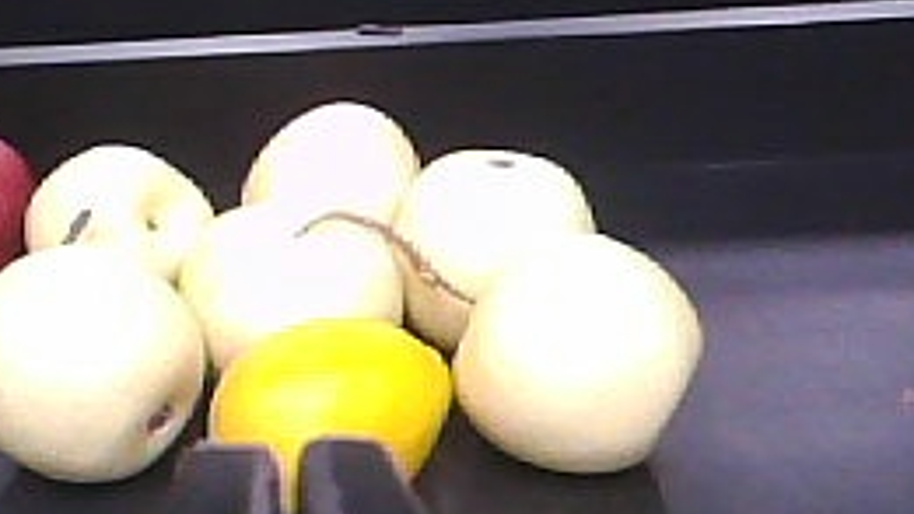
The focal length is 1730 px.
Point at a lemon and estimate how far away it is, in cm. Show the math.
Pixel: (306, 382)
Opposite edges: (211, 438), (445, 375)
Span in the image = √((445 - 211)² + (438 - 375)²) = 242 px
Physical span ≈ 8.2 cm
Distance from the camera = focal length · physical span / span in the image = 1730 · 8.2 / 242 = 58.6 cm
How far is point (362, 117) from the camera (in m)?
0.72
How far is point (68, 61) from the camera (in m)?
0.81
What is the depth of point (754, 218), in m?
0.77
